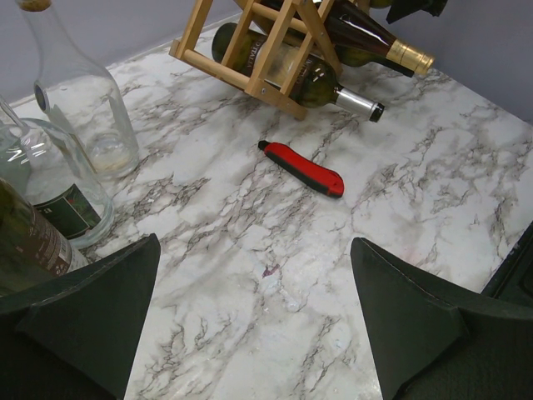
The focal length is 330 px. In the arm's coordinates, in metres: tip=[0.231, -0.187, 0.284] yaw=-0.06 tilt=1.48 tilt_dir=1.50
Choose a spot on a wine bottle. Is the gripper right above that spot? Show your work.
Wine bottle: pixel (317, 87)
Going straight down, the gripper lands at: (247, 356)
Gap right in the picture: about 0.092 m
Gap up in the picture: about 0.353 m
Picture right, in the arm's axes = (cos(yaw), sin(yaw)) = (cos(-0.06), sin(-0.06)) = (0.998, -0.060)
Picture up, in the arm's axes = (-sin(yaw), cos(yaw)) = (0.060, 0.998)
Move = gap right * picture right + gap up * picture up = 0.092 * (0.998, -0.060) + 0.353 * (0.060, 0.998) = (0.113, 0.347) m
Target = tip + move = (0.231, -0.187) + (0.113, 0.347) = (0.344, 0.160) m
Length of the move = sqrt(0.113^2 + 0.347^2) = 0.365 m
Lined up (within 0.02 m)? 0.365 >= 0.02, so no
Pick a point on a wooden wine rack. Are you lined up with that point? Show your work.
Wooden wine rack: pixel (254, 83)
Going straight down, the gripper lands at: (247, 356)
Gap right in the picture: about -0.003 m
Gap up in the picture: about 0.250 m
Picture right, in the arm's axes = (cos(yaw), sin(yaw)) = (cos(-0.06), sin(-0.06)) = (0.998, -0.060)
Picture up, in the arm's axes = (-sin(yaw), cos(yaw)) = (0.060, 0.998)
Move = gap right * picture right + gap up * picture up = -0.003 * (0.998, -0.060) + 0.250 * (0.060, 0.998) = (0.012, 0.250) m
Target = tip + move = (0.231, -0.187) + (0.012, 0.250) = (0.243, 0.063) m
Length of the move = sqrt(0.012^2 + 0.250^2) = 0.250 m
Lined up (within 0.02 m)? 0.250 >= 0.02, so no
